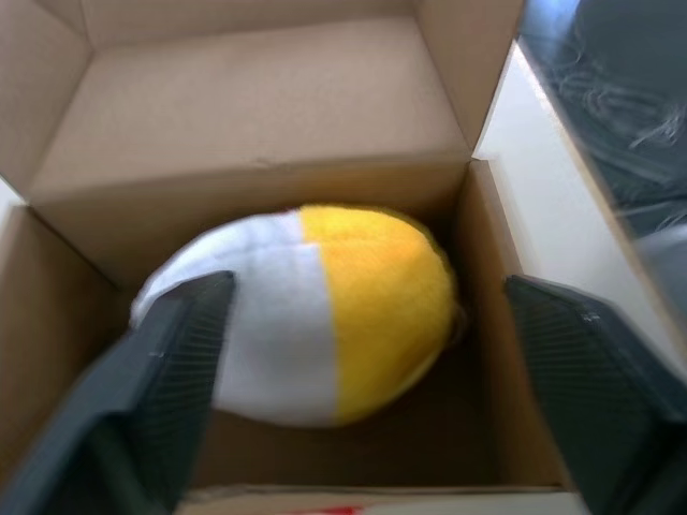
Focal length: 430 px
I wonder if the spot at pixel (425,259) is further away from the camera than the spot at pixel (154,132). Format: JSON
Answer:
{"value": false}
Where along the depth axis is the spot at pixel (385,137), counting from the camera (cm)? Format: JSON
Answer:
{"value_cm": 15.0}
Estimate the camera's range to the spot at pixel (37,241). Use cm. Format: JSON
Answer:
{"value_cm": 14.0}
